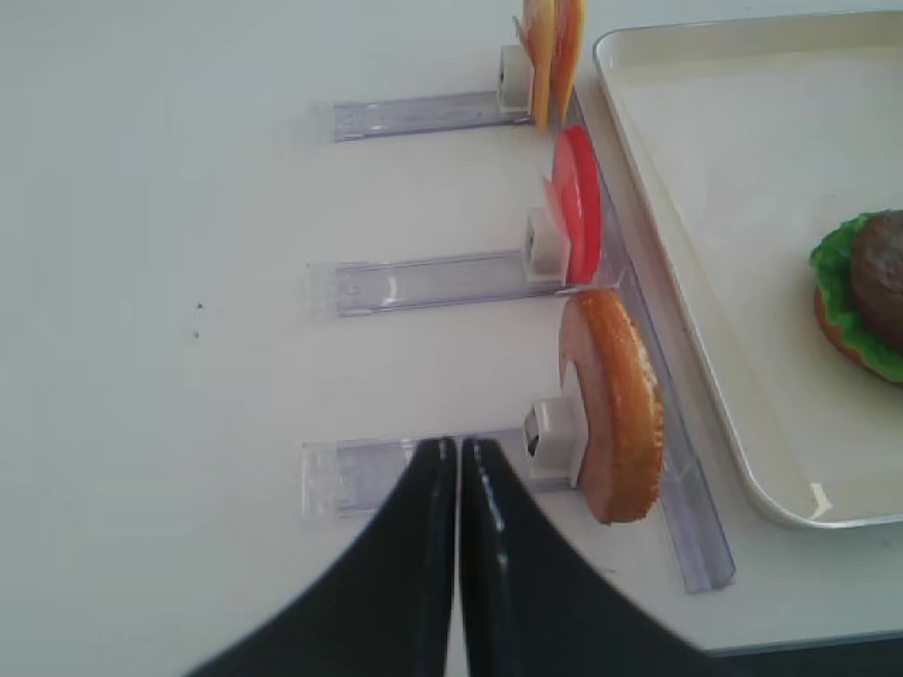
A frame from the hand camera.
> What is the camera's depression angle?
Approx. 57°.
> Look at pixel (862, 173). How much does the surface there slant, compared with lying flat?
Approx. 2°.
